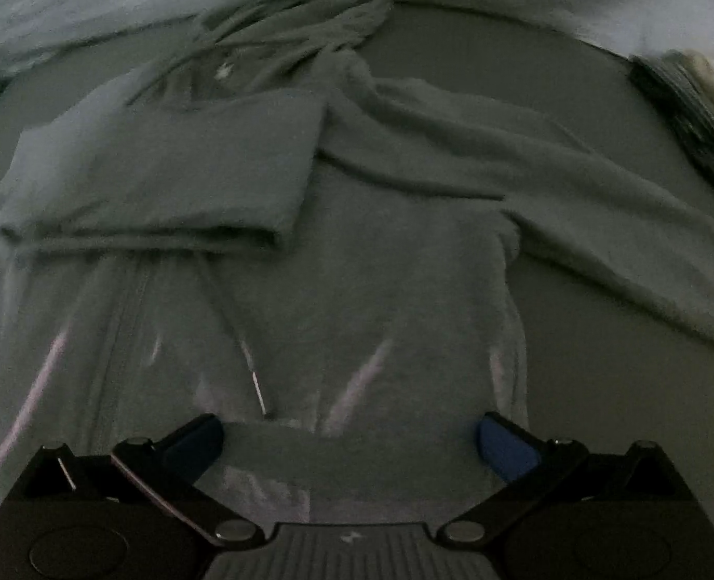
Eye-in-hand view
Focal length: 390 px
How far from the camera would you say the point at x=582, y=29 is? The point at x=582, y=29 is at a depth of 0.370 metres.
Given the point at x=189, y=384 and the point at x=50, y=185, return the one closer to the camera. Between the point at x=50, y=185 and the point at x=189, y=384, the nearer to the camera turns out to be the point at x=189, y=384.
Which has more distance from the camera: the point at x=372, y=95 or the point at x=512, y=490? In terms of distance to the camera, between the point at x=512, y=490 and the point at x=372, y=95 the larger belongs to the point at x=372, y=95.
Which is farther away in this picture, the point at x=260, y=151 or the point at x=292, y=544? Ranking the point at x=260, y=151 and the point at x=292, y=544 by depth, the farther comes out as the point at x=260, y=151.
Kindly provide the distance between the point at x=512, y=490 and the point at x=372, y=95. The direct distance between the point at x=512, y=490 and the point at x=372, y=95 works out to 0.239 metres.
